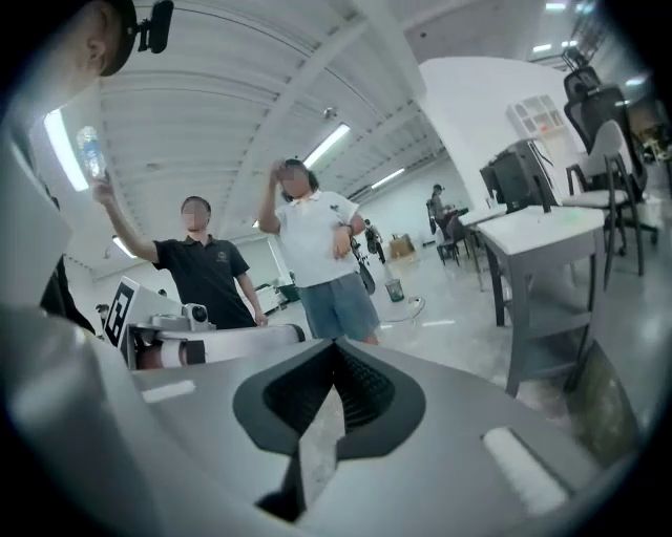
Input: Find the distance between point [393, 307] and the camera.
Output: About 204 cm.
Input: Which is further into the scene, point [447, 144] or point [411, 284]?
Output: Point [411, 284].
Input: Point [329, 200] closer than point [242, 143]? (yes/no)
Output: Yes.
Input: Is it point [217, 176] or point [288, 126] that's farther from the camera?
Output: Point [217, 176].
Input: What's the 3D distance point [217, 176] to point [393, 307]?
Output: About 347 cm.
